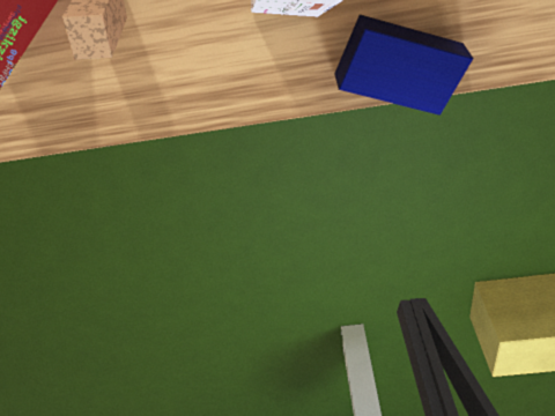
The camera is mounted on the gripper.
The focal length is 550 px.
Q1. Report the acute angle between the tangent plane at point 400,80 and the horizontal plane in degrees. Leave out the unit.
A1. 0

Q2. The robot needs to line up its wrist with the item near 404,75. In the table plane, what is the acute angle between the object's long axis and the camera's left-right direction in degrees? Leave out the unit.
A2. 18

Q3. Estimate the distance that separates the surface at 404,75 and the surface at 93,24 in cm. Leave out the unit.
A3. 23

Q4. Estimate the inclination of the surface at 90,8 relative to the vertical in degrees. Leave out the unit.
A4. 0

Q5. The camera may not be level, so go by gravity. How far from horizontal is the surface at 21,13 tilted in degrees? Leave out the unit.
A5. 48

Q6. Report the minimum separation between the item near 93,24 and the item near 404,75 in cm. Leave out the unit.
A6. 17

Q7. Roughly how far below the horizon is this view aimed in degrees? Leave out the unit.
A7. 48

